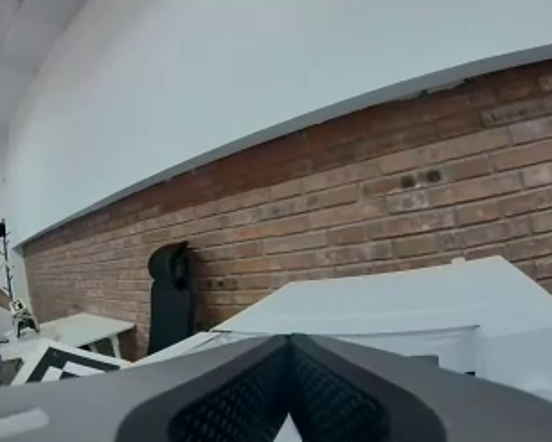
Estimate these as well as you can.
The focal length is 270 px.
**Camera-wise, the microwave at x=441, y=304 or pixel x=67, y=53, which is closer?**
the microwave at x=441, y=304

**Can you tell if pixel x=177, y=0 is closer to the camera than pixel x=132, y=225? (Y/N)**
Y

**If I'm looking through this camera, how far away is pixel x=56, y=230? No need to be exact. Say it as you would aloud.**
two hundred nine centimetres

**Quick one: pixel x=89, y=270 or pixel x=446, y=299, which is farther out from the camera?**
pixel x=89, y=270

